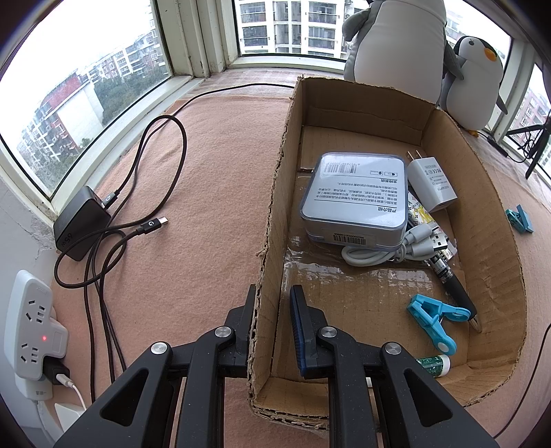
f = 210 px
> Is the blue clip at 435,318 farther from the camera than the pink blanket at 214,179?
No.
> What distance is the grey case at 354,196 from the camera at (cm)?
12.8
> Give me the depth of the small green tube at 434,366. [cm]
8.9
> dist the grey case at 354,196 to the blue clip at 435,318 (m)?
0.098
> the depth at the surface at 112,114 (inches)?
9.5
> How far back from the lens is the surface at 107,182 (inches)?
8.3
